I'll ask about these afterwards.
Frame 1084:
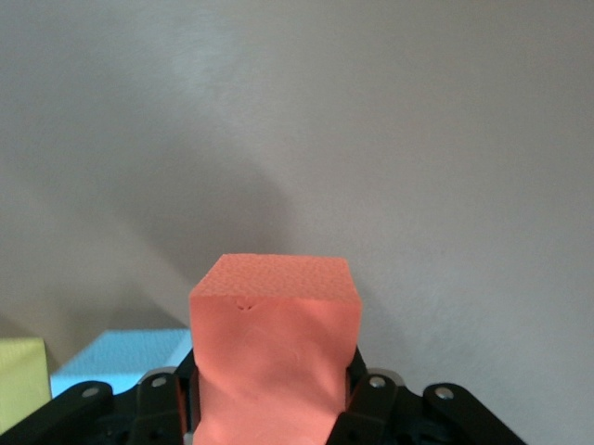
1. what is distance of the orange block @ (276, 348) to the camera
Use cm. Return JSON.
{"estimate_cm": 12.4}
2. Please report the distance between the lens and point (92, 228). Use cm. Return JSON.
{"estimate_cm": 24.1}
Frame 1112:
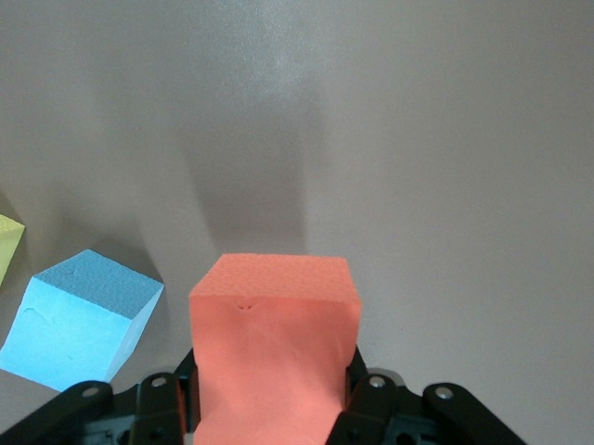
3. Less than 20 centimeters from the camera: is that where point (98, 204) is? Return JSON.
{"estimate": false}
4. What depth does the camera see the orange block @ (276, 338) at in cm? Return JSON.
{"estimate_cm": 12.4}
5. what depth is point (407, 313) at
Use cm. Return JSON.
{"estimate_cm": 27.5}
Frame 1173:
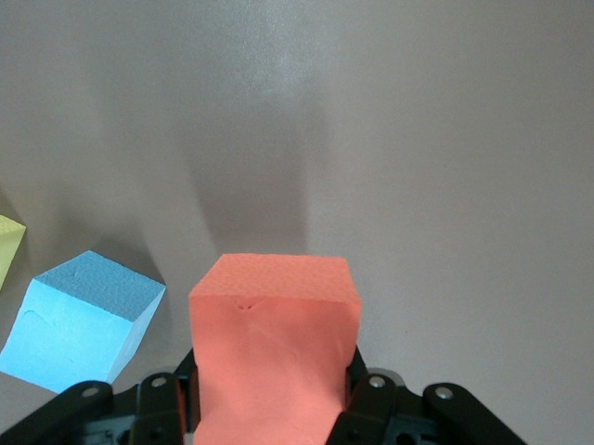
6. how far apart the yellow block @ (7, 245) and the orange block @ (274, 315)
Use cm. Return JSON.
{"estimate_cm": 21.9}
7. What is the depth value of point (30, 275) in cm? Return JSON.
{"estimate_cm": 25.4}
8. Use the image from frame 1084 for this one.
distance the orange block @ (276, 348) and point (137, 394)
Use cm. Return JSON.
{"estimate_cm": 4.5}
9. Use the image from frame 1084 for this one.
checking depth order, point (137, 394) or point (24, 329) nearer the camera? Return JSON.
{"estimate": "point (137, 394)"}
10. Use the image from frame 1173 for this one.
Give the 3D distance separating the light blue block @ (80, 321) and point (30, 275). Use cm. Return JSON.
{"estimate_cm": 9.0}
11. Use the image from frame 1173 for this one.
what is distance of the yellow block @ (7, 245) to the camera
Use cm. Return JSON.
{"estimate_cm": 23.7}
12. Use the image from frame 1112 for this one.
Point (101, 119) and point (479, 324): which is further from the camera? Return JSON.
{"estimate": "point (479, 324)"}
